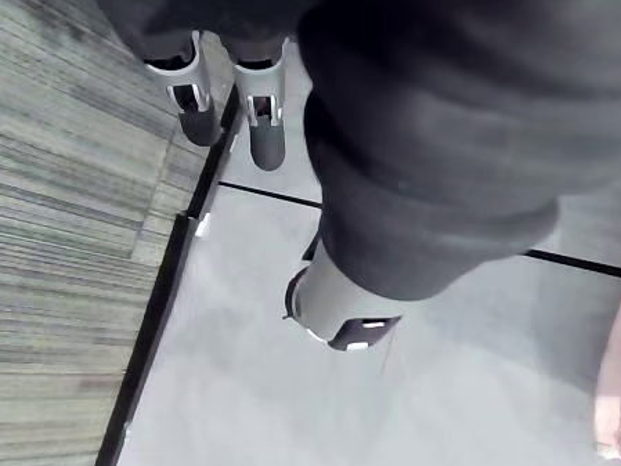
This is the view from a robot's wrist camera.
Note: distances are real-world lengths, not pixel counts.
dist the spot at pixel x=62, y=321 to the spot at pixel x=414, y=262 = 696 mm
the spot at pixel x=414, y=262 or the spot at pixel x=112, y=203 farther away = The spot at pixel x=112, y=203
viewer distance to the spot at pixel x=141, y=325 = 730 mm
